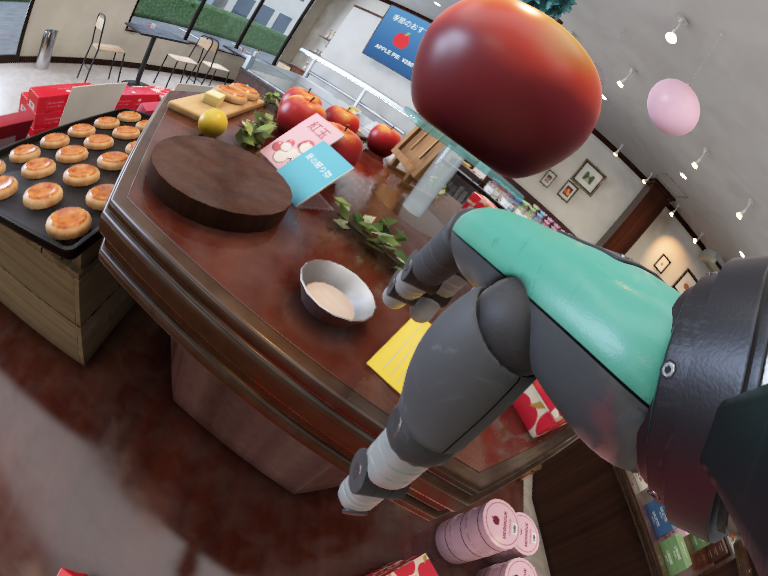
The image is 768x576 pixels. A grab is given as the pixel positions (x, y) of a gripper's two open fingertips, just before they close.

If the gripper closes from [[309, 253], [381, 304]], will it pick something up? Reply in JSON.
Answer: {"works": false, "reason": "slips"}

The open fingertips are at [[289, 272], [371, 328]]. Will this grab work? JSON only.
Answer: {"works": true}

